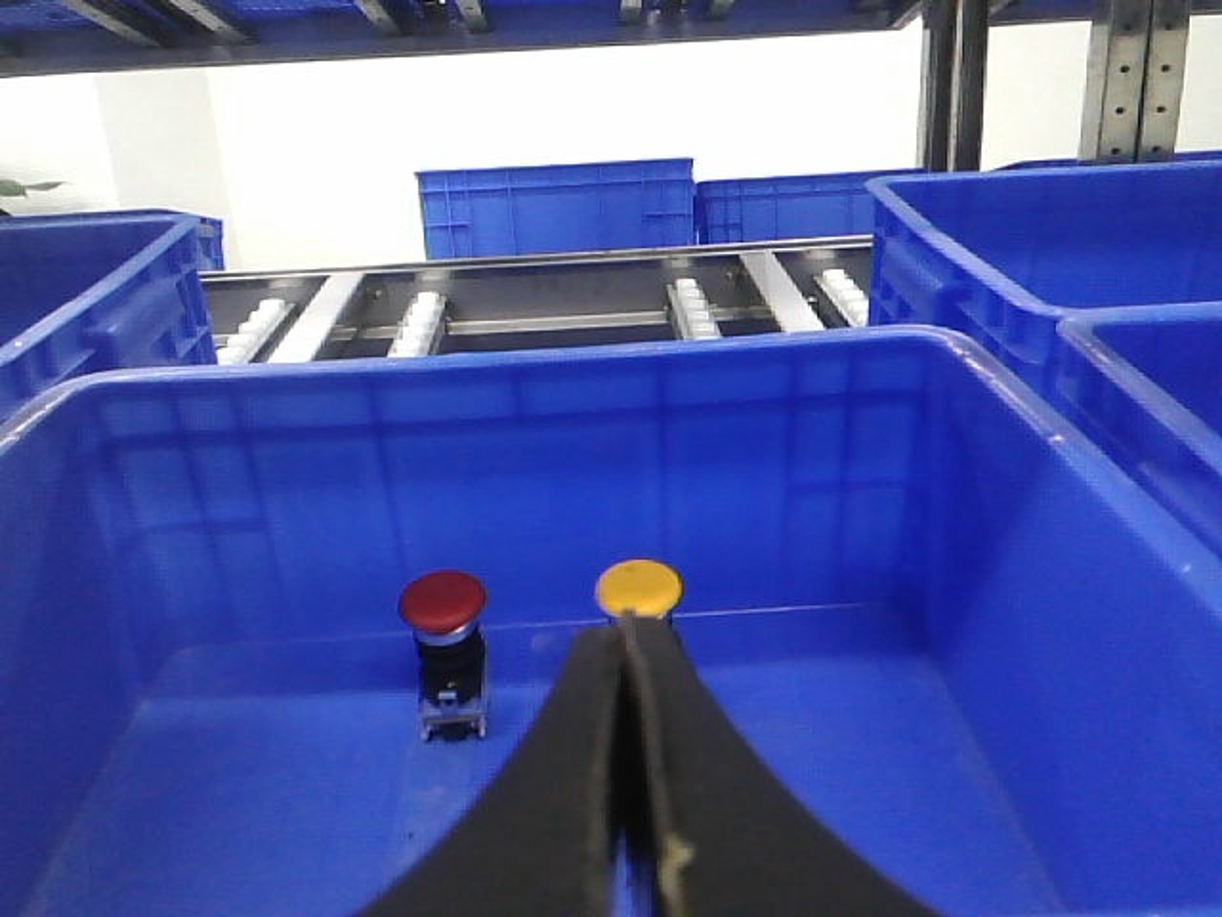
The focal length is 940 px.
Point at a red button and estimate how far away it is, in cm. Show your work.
Pixel: (443, 600)
Endpoints: (406, 620), (479, 583)
Size in the image = sqrt((479 - 406)**2 + (620 - 583)**2) = 82 px
Actual size ~ 3.6 cm
Distance from the camera = focal length * actual size / size in the image = 940 * 3.6 / 82 = 41.3 cm
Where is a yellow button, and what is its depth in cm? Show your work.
Pixel: (642, 587)
Endpoints: (596, 588), (682, 588)
Size in the image = 682 - 596 = 86 px
Actual size ~ 3.8 cm
Distance from the camera = focal length * actual size / size in the image = 940 * 3.8 / 86 = 41.5 cm
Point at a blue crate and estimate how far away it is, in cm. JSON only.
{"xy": [944, 616], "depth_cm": 46.0}
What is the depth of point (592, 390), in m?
0.454
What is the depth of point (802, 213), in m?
1.874
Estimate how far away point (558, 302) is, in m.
1.149
